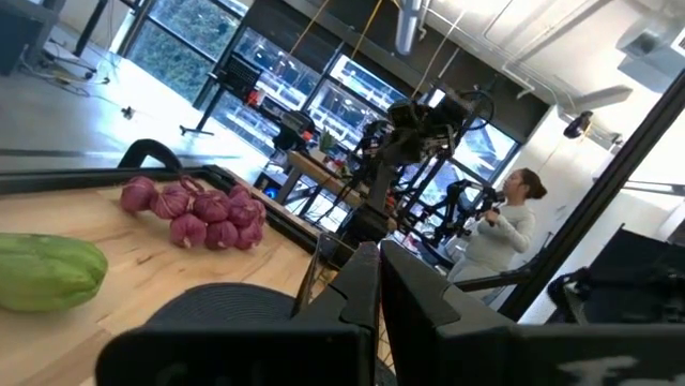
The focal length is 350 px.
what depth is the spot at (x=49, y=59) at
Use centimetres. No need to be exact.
358
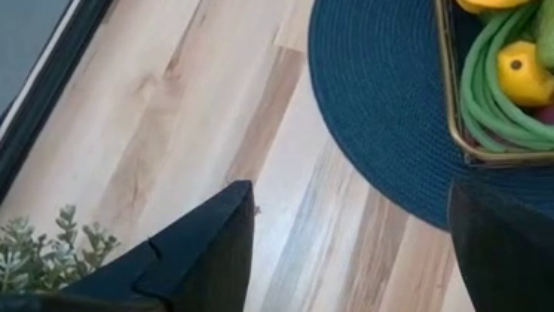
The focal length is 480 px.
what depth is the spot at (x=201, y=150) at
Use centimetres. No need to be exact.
45
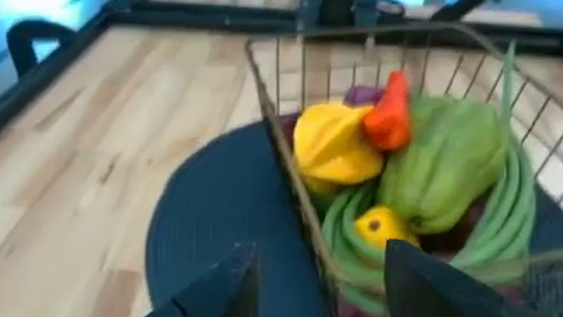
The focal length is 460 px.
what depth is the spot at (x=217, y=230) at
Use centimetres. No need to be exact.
40
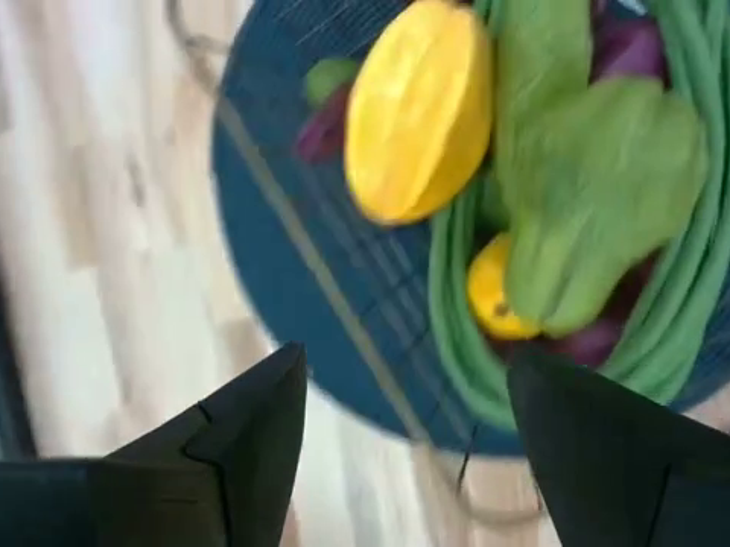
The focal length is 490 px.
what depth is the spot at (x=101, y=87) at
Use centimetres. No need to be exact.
36
